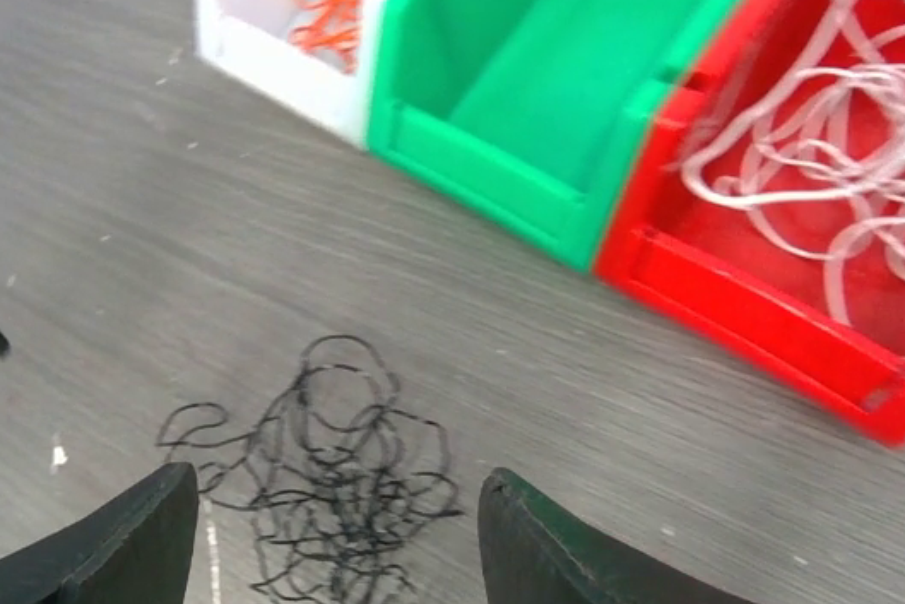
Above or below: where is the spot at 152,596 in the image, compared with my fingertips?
Below
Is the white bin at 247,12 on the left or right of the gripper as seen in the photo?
Left
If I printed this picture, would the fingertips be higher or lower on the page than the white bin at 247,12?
Lower
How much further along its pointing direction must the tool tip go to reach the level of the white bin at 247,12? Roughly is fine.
315 mm
